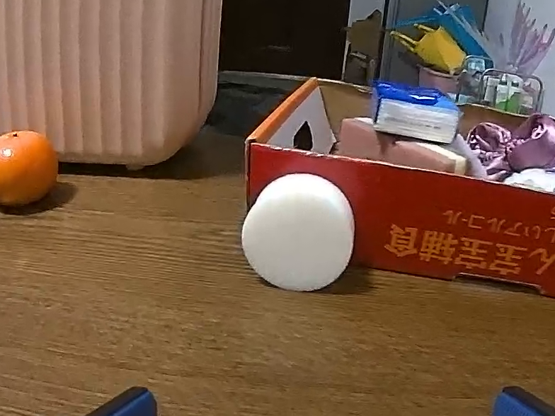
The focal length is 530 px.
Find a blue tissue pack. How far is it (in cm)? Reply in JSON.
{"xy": [421, 113], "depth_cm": 32.5}
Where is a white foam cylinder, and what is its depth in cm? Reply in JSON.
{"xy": [299, 221], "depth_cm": 28.1}
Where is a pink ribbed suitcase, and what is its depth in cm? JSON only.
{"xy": [64, 14], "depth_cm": 34.6}
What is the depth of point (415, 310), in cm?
29.8
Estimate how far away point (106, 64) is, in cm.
37.0
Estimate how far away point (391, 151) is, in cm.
33.8
